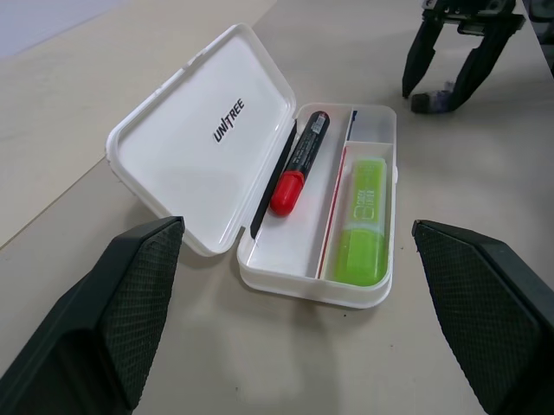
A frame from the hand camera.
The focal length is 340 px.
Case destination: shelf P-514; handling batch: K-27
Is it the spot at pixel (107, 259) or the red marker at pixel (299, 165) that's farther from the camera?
red marker at pixel (299, 165)
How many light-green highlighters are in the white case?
Just one
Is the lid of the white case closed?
No, the lid of the white case is open.
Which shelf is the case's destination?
The case's destination is shelf P-514.
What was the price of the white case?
The photo can't show what the white case cost, so I can't tell.
